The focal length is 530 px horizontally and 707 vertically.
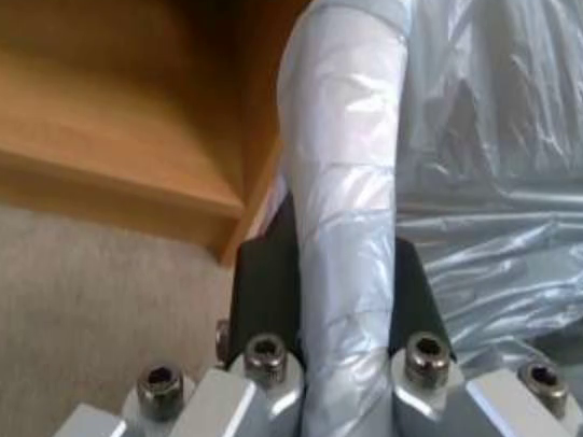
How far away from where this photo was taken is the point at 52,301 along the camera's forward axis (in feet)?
1.349

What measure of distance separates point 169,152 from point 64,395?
167 mm

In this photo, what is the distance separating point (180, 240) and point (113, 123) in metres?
0.104

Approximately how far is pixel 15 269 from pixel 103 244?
0.238 feet

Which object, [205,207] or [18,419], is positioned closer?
[18,419]

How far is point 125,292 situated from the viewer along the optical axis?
442mm

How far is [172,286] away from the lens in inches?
18.29

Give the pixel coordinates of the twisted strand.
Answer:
(344, 262)

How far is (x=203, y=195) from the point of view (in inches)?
17.19

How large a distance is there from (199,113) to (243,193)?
7.4 centimetres

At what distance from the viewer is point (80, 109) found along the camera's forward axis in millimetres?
421

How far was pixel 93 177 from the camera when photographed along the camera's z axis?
0.403 m

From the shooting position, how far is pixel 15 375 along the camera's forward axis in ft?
1.235

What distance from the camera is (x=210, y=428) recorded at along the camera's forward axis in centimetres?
7.9

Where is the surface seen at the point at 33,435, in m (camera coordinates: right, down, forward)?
(-0.184, 0.116, 0.364)

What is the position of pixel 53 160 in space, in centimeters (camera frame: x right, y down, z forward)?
(-18.0, -3.3, 38.8)

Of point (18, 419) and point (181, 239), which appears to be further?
point (181, 239)

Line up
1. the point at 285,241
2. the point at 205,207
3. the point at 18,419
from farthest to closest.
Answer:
the point at 205,207 → the point at 18,419 → the point at 285,241
